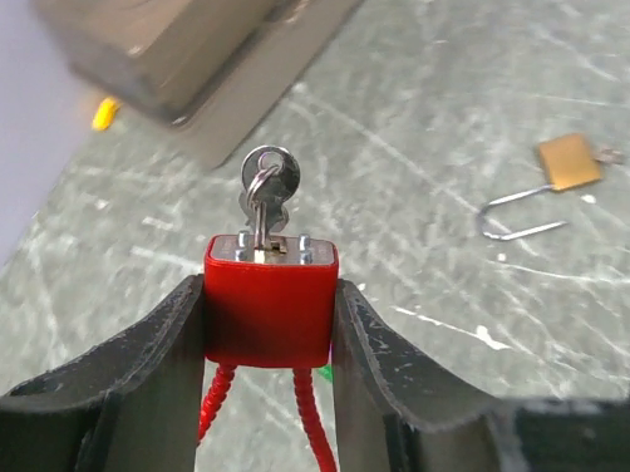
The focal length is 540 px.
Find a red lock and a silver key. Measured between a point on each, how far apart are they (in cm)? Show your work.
Red lock: pixel (270, 286), depth ~ 13.2 cm
Silver key: pixel (270, 166), depth ~ 13.3 cm
Offset in the image plane ~ 2.9 cm
Depth offset = 13.3 - 13.2 = 0.1 cm
Distance = sqrt(offset in the image plane**2 + depth offset**2) = sqrt(2.9**2 + 0.1**2) = 2.9 cm
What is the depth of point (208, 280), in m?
0.131
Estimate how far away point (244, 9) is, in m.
0.577
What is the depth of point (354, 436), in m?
0.091
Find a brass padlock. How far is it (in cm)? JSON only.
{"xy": [570, 161], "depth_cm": 54.9}
